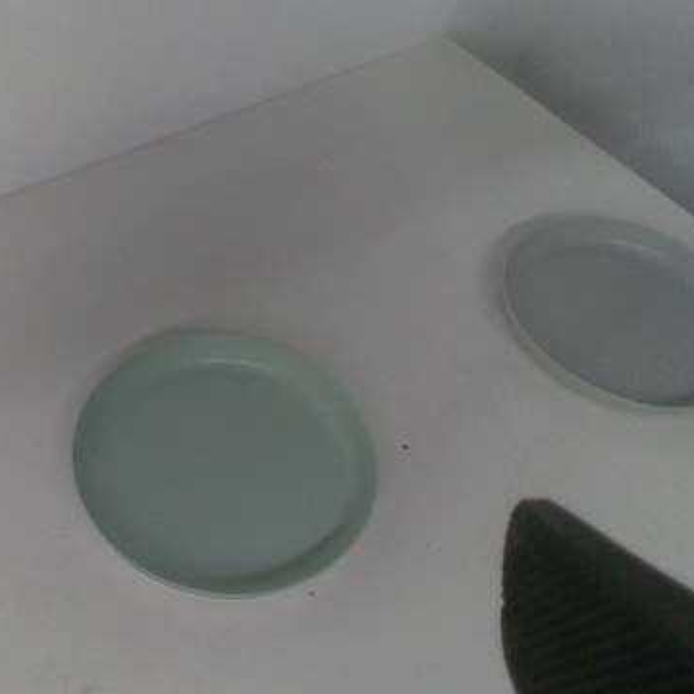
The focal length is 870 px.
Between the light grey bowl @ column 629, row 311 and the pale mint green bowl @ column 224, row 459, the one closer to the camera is the pale mint green bowl.
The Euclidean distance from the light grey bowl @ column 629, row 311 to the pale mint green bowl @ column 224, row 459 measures 330 millimetres.
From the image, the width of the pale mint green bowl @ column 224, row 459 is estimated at 182 millimetres.
